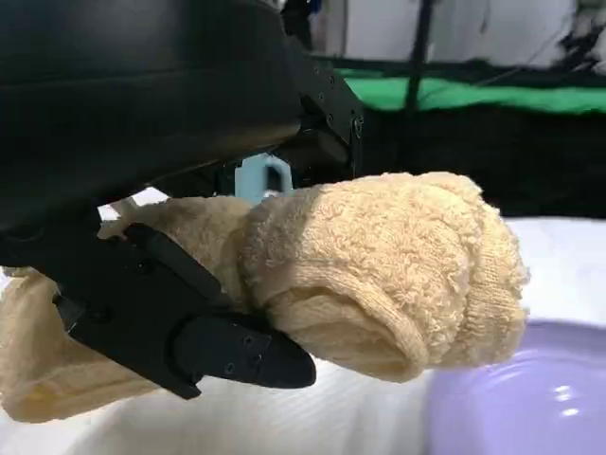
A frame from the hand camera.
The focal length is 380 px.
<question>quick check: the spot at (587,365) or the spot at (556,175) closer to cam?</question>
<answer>The spot at (587,365)</answer>
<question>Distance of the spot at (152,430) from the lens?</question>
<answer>19.4 cm</answer>
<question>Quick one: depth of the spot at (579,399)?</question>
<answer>21.1 cm</answer>
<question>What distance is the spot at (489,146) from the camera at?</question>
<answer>64.3 cm</answer>
